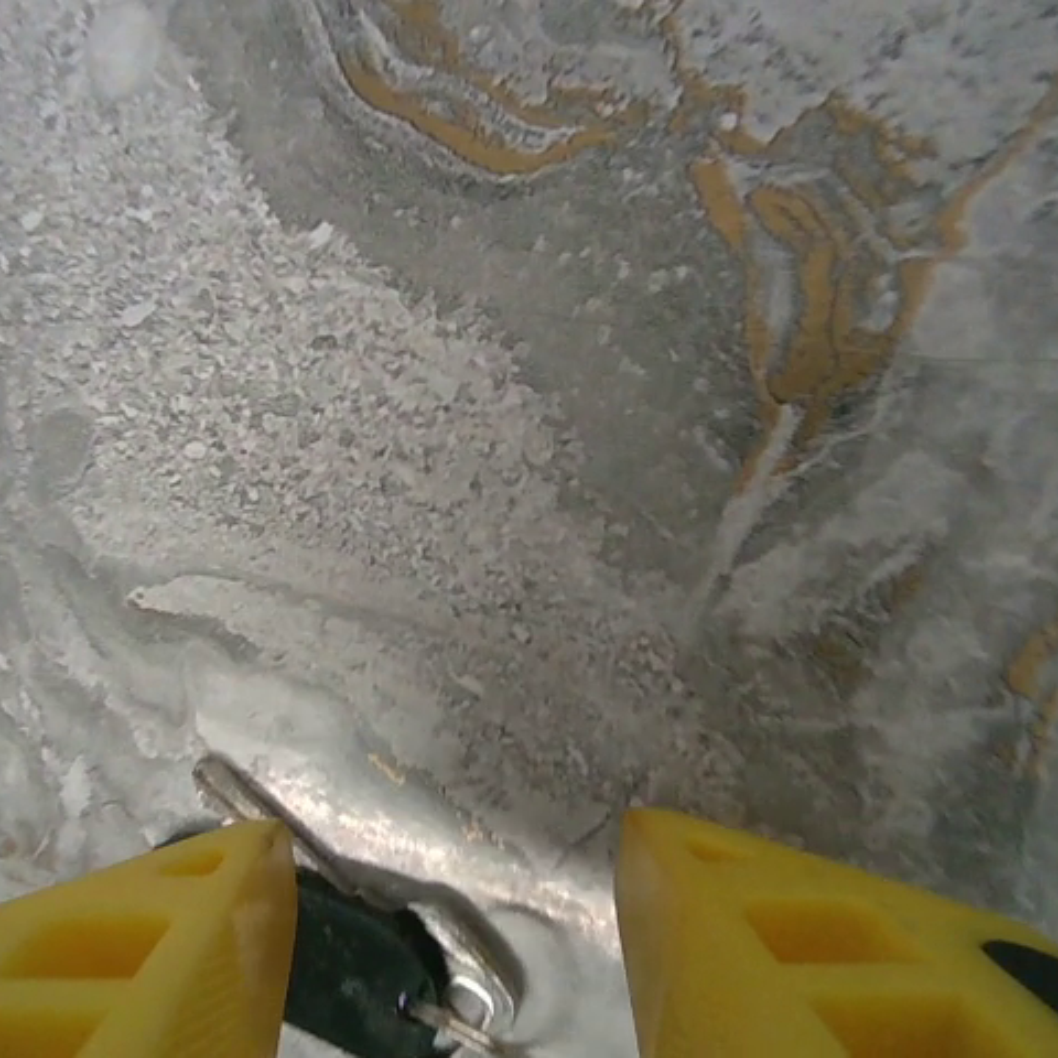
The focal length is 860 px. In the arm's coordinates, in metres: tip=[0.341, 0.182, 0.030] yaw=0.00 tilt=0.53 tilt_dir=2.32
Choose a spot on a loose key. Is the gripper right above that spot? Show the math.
Loose key: pixel (360, 970)
Spot straight below the gripper: (495, 810)
Offset right in the picture ≈ -0.017 m
Offset up in the picture ≈ -0.023 m
Picture right, in the arm's axes = (cos(yaw), sin(yaw)) = (cos(0.00), sin(0.00)) = (1.000, 0.000)
Picture up, in the arm's axes = (-sin(yaw), cos(yaw)) = (0.000, 1.000)
Move = offset right × picture right + offset up × picture up = -0.017 × (1.000, 0.000) + (-0.023) × (0.000, 1.000) = (-0.017, -0.023) m
New position = tip + move = (0.341, 0.182) + (-0.017, -0.023) = (0.324, 0.159) m
Distance to move = √((-0.017)² + (-0.023)²) = 0.029 m
Lined up (within 0.02 m)? 0.029 ≥ 0.02, so no
